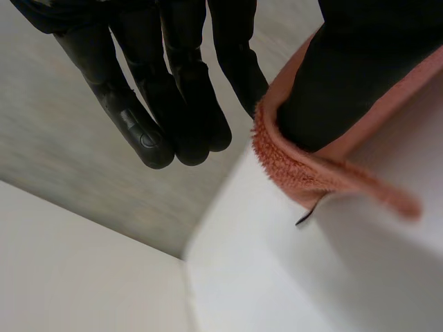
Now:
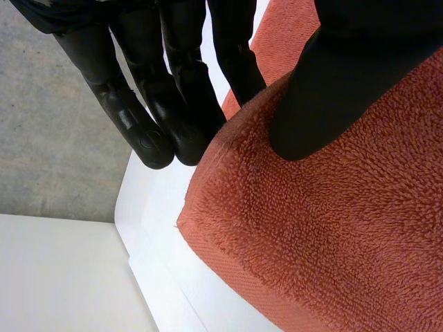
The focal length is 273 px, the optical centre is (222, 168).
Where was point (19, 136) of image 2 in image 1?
[139, 172]
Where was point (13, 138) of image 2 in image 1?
[135, 173]
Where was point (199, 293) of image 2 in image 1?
out of view
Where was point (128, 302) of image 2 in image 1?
out of view
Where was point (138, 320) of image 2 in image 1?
out of view
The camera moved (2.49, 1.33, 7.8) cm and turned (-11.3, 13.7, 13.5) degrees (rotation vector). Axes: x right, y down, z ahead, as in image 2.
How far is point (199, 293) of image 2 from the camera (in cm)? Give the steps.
Match in image 1: out of view, so can't triangulate
Estimated depth ≈ 32.5 cm
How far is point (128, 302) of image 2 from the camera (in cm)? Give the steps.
Match in image 1: out of view, so can't triangulate
Estimated depth ≈ 41.6 cm
